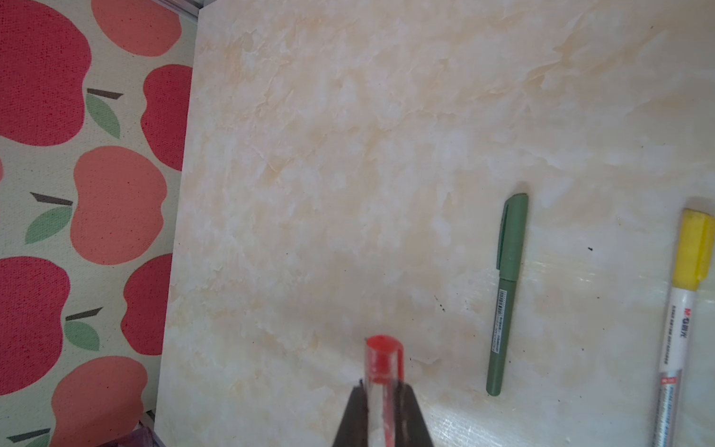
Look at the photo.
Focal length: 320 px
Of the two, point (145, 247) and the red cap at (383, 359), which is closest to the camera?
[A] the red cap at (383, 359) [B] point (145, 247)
A

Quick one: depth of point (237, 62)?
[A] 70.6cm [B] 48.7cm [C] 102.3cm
B

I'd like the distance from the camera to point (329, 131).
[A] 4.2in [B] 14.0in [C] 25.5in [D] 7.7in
B

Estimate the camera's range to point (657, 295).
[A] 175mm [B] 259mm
A

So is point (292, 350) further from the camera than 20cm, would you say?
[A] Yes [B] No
A

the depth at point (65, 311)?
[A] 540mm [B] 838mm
A

